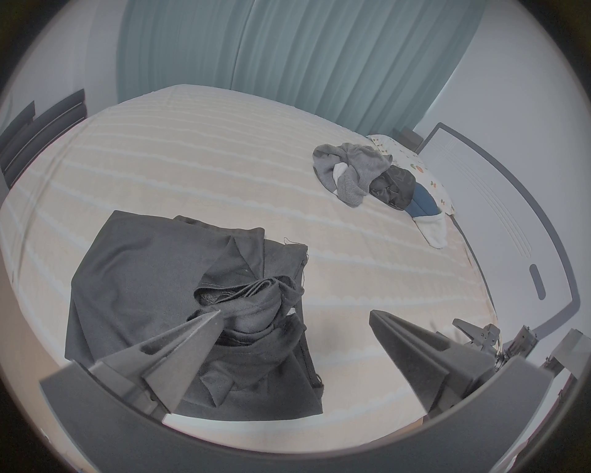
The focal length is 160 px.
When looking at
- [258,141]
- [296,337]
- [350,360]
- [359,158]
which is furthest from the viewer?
[258,141]

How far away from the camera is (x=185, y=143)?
1.044 ft

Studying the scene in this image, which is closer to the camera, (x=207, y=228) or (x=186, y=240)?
(x=186, y=240)

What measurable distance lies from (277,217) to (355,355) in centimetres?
24.5

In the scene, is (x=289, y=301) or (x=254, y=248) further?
(x=254, y=248)

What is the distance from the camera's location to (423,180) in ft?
2.044

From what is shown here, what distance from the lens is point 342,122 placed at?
4.072ft

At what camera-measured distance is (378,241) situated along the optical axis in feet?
1.089

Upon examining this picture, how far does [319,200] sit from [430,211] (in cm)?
39.1

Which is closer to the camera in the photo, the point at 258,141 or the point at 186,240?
the point at 186,240

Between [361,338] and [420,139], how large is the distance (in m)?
1.608

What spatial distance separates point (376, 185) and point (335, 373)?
477mm

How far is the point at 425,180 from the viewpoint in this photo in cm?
62.6

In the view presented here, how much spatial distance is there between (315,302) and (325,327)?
0.120 feet

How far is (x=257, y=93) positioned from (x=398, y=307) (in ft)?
5.569

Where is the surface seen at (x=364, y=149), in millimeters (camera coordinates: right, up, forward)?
(191, 234, 378)

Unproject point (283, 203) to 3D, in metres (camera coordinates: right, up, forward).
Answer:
(-0.020, 0.062, 0.300)

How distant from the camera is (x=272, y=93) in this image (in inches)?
42.86

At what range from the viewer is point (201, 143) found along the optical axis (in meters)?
0.339

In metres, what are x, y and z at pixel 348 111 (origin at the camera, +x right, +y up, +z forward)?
(0.484, 1.109, 1.153)

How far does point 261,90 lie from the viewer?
1.069m

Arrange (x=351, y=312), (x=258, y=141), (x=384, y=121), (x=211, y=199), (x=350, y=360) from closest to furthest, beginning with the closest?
(x=350, y=360)
(x=351, y=312)
(x=211, y=199)
(x=258, y=141)
(x=384, y=121)

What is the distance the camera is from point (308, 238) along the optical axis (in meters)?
0.271
